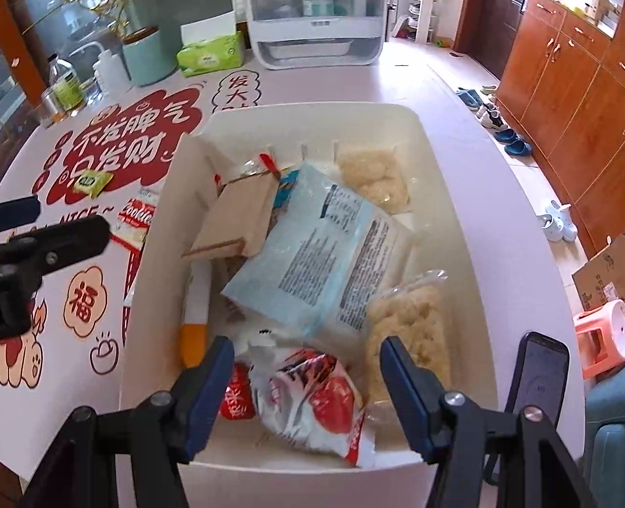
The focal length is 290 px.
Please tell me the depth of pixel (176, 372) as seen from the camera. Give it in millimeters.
209 mm
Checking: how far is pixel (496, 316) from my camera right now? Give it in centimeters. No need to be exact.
25 cm
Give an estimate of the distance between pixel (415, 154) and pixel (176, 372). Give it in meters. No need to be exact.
0.31 m
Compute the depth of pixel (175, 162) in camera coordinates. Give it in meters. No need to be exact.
0.24 m
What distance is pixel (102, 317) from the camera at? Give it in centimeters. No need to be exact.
26 cm
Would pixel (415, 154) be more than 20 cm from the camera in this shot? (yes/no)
yes
